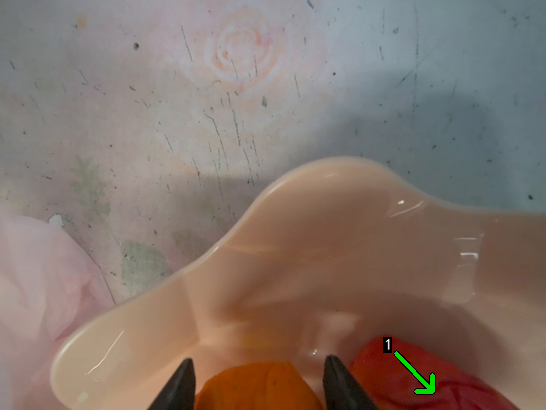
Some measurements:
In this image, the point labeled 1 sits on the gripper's right.
